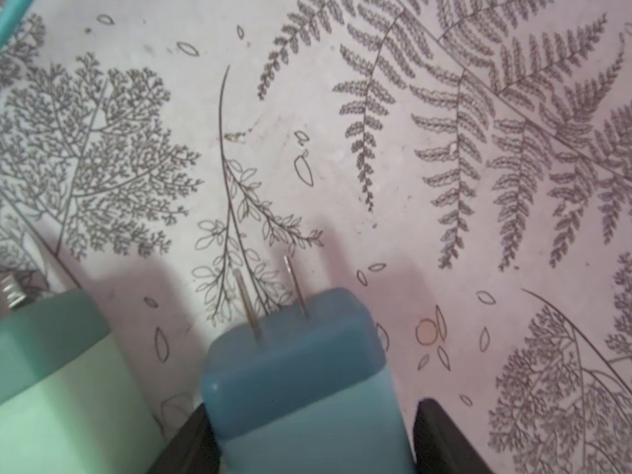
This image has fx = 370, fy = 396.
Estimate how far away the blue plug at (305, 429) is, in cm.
8.1
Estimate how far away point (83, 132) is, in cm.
9.8
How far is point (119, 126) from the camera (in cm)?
9.9
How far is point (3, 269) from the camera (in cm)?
9.6
